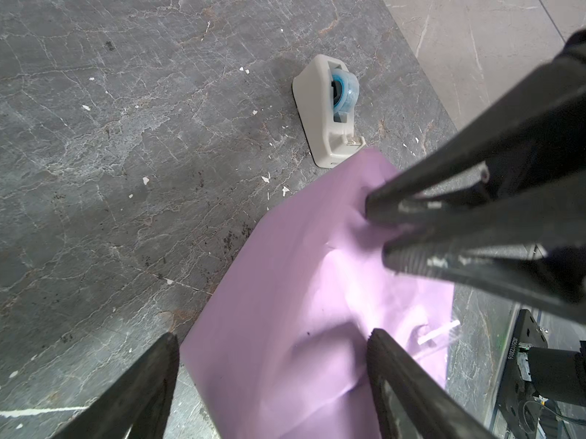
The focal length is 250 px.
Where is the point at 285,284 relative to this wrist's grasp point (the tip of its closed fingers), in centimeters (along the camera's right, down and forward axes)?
(0.5, -2.2, 0.4)

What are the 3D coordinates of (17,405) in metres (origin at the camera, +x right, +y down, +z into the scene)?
(-0.150, 0.095, 0.125)

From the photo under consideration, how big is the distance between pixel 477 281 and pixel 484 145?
0.046m

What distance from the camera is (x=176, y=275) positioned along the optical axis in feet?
0.603

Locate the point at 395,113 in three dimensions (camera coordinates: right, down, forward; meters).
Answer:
(0.175, -0.173, 0.435)

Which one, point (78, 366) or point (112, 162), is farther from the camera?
point (112, 162)

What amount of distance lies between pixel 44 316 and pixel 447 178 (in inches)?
8.85

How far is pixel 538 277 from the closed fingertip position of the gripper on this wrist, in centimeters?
10.0

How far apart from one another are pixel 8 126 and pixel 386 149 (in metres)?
0.417

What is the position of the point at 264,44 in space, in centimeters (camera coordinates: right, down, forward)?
(-3.7, -21.1, 30.5)

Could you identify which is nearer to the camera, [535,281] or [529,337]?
[535,281]

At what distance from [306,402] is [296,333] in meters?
0.018

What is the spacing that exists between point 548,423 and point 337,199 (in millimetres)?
543

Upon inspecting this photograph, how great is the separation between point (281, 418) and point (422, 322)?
0.072 meters

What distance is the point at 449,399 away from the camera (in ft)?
0.215

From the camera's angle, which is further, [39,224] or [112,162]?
[112,162]

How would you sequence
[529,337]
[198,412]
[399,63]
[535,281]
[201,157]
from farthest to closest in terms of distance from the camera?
[399,63] → [529,337] → [201,157] → [198,412] → [535,281]

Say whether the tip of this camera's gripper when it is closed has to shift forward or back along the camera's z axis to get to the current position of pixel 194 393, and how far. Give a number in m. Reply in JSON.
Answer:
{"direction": "forward", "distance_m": 0.078}

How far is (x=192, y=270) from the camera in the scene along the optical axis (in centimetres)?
19.1

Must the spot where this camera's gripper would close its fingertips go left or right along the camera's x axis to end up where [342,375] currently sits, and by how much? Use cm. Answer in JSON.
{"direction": "right", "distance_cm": 2.5}

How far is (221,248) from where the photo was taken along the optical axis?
20.8 centimetres

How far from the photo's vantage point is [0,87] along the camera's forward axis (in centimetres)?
15.0

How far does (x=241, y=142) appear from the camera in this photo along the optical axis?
0.247 m

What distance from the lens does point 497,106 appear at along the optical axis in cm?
9.1

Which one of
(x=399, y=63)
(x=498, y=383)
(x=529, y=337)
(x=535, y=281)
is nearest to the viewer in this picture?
(x=535, y=281)

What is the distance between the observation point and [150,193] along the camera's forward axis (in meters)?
0.187

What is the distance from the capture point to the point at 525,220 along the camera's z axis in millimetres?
74
